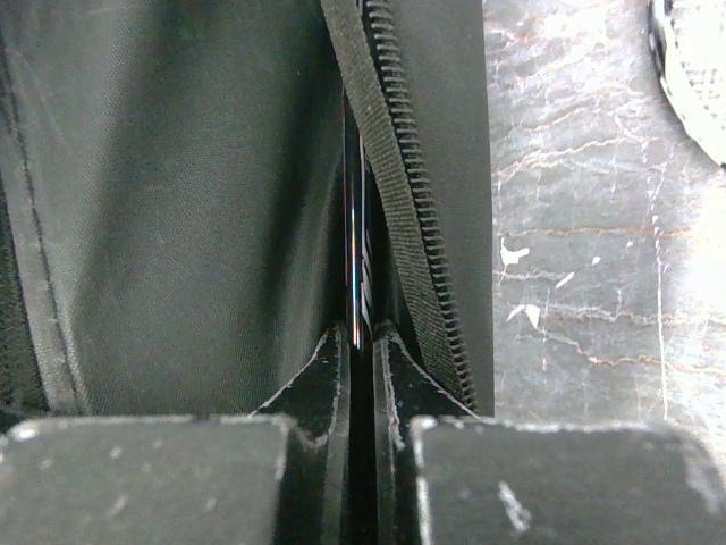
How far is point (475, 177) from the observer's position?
0.380 feet

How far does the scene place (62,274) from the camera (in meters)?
0.098

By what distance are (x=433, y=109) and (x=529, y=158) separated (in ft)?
0.381

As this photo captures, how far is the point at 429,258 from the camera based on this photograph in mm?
102

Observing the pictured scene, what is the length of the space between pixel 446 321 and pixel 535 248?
10.3 cm

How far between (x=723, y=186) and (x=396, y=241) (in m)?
0.136

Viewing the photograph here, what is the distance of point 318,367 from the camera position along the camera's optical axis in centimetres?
10.4

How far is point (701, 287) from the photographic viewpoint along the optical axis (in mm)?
163

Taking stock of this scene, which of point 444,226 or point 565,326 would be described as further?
point 565,326

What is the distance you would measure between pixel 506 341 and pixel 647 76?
117 millimetres

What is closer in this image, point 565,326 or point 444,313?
point 444,313

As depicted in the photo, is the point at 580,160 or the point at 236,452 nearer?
the point at 236,452

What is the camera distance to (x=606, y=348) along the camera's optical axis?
173mm

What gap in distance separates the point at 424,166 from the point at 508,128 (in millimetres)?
130

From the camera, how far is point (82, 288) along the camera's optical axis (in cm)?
10.0

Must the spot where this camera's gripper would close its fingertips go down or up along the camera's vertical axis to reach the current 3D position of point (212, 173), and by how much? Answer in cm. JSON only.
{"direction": "up", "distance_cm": 4.1}

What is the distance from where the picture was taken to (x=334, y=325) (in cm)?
13.0

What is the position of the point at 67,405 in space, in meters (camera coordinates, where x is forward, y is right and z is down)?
(0.098, -0.059, 0.027)

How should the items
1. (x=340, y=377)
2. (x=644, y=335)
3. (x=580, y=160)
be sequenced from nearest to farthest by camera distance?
(x=340, y=377), (x=644, y=335), (x=580, y=160)

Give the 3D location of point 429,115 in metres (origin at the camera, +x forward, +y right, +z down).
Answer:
(0.101, 0.014, -0.032)

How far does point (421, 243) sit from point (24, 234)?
7.7cm

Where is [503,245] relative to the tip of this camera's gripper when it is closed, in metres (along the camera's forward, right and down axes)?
(0.051, 0.057, -0.028)

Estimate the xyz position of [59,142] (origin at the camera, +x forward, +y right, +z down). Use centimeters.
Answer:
(9.8, -6.0, -2.6)

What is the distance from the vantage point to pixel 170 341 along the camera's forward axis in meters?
0.112

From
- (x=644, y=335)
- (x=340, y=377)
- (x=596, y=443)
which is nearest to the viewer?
(x=596, y=443)

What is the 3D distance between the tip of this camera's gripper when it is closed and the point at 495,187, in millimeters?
97

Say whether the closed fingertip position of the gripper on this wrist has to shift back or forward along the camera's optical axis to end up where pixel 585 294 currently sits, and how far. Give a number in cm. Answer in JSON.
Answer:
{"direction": "forward", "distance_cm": 3.1}
